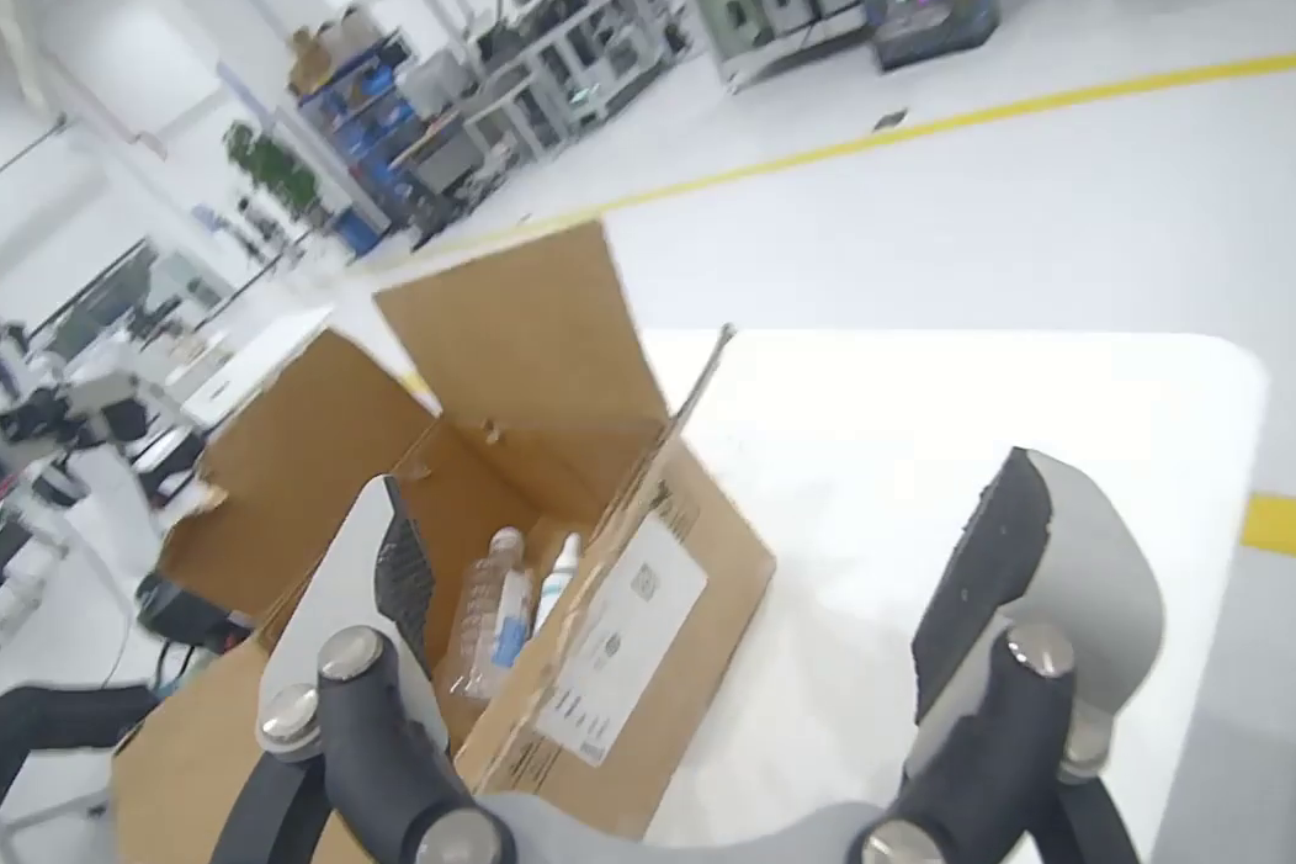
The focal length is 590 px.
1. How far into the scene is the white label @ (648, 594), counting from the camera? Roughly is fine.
Maybe 35 centimetres.
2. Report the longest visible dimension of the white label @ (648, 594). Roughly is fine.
I'd put the white label @ (648, 594) at 13 centimetres.
